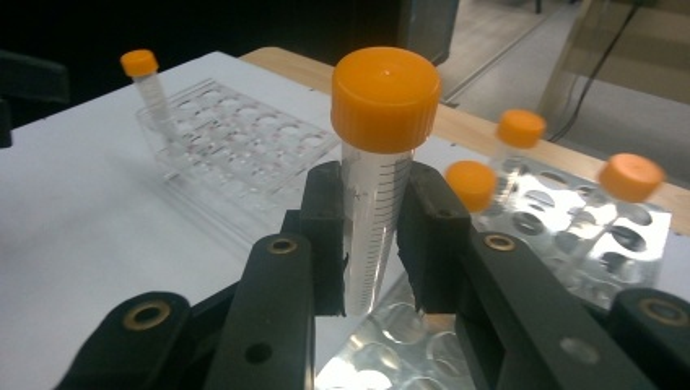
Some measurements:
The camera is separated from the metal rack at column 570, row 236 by 19.2cm.
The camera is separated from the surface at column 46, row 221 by 29.7cm.
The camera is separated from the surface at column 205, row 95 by 31.2cm.
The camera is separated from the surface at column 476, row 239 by 7.6cm.
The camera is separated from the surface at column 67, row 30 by 72.2cm.
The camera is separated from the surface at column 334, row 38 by 143.4cm.
